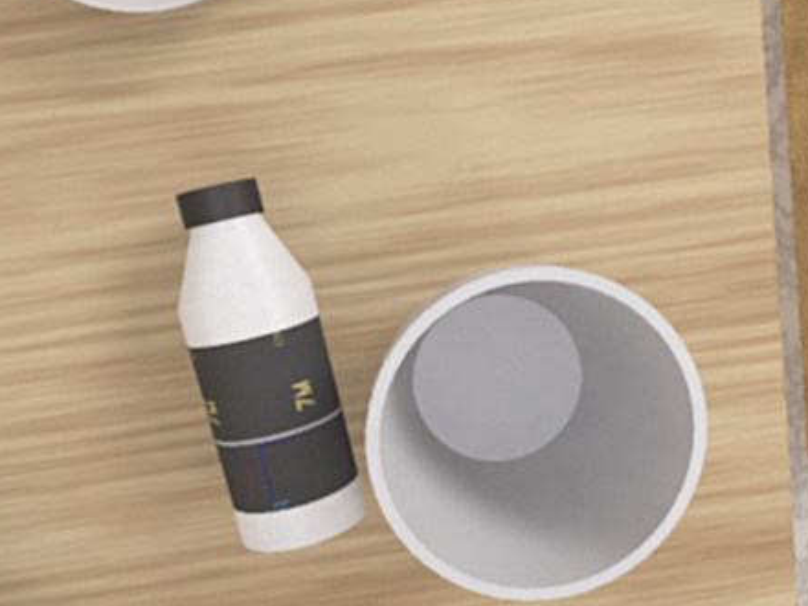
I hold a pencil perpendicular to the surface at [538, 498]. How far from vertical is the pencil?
~78 degrees.

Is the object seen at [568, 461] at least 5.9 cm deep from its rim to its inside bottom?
Yes.

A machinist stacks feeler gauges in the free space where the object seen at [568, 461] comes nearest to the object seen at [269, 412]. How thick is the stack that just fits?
~1.8 cm.

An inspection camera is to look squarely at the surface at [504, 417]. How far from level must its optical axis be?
~90 degrees.

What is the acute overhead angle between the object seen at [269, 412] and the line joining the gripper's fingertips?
~78 degrees.

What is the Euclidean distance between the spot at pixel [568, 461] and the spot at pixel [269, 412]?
~12.2 cm.

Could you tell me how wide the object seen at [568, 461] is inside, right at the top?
~10.0 cm.

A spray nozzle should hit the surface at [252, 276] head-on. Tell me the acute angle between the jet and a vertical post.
~31 degrees.

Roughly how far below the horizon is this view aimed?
~83 degrees.

